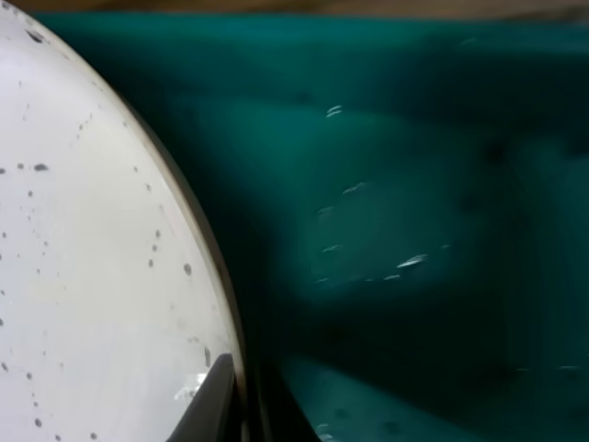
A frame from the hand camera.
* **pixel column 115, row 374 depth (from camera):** 106 millimetres
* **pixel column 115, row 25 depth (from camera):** 102 millimetres
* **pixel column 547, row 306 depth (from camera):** 88 millimetres
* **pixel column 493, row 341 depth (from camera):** 91 millimetres
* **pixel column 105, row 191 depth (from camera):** 99 millimetres
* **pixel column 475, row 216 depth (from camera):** 90 millimetres
